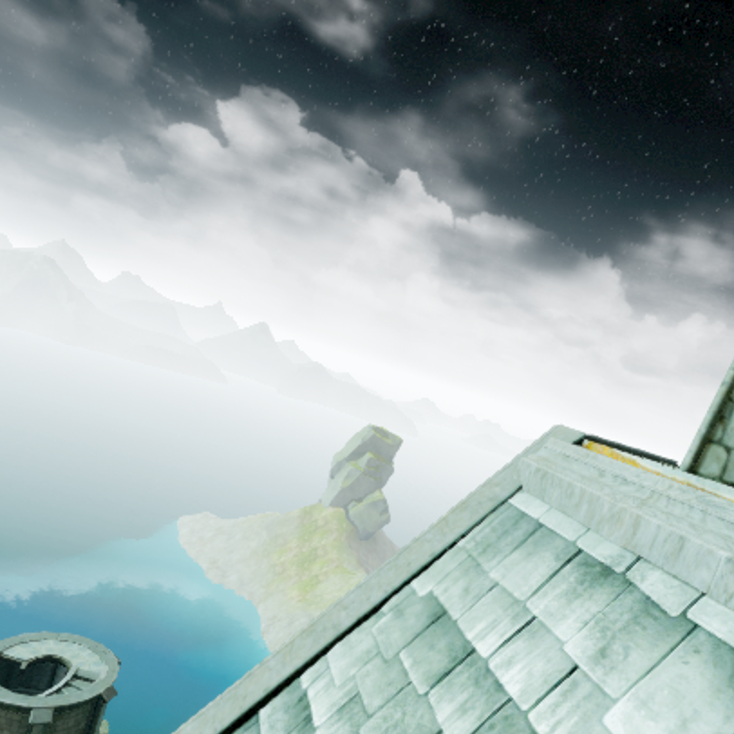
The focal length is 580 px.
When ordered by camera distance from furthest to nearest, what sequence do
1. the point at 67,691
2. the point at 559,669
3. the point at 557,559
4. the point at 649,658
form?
the point at 67,691 > the point at 557,559 > the point at 559,669 > the point at 649,658

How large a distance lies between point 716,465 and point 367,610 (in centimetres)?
351

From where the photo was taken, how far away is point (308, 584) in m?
76.7

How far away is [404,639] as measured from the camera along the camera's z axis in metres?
4.70

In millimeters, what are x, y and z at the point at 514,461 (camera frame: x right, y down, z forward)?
(1609, 1054, 6064)

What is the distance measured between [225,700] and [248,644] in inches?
2837

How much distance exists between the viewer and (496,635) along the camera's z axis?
160 inches

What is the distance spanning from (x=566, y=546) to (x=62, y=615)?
8408cm

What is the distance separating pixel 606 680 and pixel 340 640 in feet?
9.05

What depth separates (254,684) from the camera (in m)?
5.41

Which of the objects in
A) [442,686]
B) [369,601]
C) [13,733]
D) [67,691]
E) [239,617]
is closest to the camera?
[442,686]

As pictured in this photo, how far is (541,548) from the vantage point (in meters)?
4.59

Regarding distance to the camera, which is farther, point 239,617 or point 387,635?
point 239,617

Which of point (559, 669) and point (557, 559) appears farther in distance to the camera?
point (557, 559)

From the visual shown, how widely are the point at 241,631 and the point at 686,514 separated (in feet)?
257

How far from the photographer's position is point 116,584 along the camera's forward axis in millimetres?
78898

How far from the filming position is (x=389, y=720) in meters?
4.00

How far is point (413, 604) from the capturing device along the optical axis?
16.5 ft

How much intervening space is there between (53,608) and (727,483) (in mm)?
85044

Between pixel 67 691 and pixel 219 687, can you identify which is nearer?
pixel 67 691

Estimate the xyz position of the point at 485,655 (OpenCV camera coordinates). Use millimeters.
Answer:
(871, 2117, 3960)

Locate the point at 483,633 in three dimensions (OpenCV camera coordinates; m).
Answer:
(0.90, 2.05, 4.17)

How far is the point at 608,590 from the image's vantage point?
12.4ft
